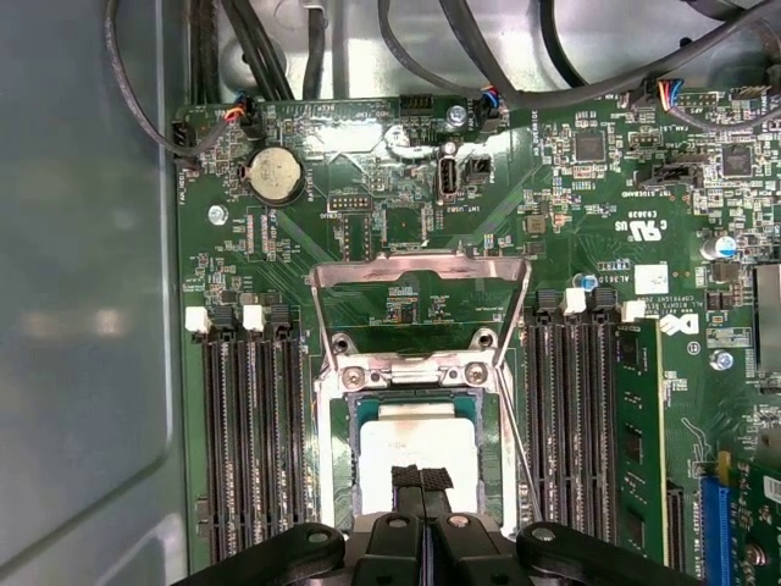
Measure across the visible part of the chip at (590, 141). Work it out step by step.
True span ≈ 1.2 cm
Opposite edges: (590, 131), (590, 161)
Span in the image = 161 − 131 = 30 px
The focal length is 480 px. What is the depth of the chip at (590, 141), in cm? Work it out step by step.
Distance = focal length × true span ÷ span in the image = 480 × 1.2 ÷ 30 = 19.2 cm
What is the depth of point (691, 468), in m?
0.188
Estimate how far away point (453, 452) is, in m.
0.178
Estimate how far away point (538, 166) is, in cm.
18.9
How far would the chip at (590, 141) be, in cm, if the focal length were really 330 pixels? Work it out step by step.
Distance = focal length × true span ÷ span in the image = 330 × 1.2 ÷ 30 = 13.2 cm
